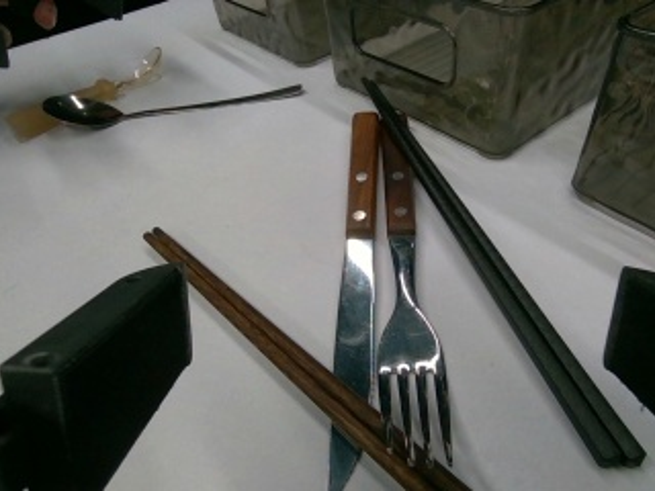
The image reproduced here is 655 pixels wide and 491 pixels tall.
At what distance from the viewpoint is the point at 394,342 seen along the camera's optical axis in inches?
6.44

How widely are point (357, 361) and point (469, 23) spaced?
0.158m

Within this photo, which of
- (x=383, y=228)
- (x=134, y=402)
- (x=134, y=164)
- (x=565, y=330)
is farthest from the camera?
(x=134, y=164)

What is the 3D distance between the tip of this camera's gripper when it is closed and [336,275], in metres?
0.085

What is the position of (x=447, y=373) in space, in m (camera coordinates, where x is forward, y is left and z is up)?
(0.154, -0.042, -0.045)

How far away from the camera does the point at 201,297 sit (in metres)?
0.199

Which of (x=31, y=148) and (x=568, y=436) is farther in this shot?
(x=31, y=148)

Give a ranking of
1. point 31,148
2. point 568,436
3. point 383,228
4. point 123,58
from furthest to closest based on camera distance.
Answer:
point 123,58 > point 31,148 > point 383,228 > point 568,436

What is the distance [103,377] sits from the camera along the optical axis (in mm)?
65

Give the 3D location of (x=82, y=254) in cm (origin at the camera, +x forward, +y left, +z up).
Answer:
(23.4, 12.5, -0.5)

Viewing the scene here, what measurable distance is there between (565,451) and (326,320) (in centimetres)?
9.3

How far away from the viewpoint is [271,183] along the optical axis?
0.250 meters

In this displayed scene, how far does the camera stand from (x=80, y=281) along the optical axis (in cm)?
21.9

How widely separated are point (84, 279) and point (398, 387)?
0.527 ft

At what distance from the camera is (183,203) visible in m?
0.251

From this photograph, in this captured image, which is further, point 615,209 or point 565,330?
point 615,209

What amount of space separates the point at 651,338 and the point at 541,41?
166mm

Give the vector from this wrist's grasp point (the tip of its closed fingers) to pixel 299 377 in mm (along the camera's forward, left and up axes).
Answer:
(46, 25, -40)

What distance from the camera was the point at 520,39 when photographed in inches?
7.39

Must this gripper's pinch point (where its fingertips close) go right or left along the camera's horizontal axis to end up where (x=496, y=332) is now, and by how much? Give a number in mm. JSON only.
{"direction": "right", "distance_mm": 48}

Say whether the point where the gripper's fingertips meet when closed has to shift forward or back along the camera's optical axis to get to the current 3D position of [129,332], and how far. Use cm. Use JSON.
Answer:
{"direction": "back", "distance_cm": 4.0}

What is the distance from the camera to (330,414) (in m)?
0.147

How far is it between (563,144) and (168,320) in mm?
228

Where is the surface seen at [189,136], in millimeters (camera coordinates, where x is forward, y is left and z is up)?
(303, 92, 73)

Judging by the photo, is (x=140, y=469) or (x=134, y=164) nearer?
(x=140, y=469)

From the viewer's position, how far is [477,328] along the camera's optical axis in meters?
0.164

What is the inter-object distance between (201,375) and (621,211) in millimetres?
189
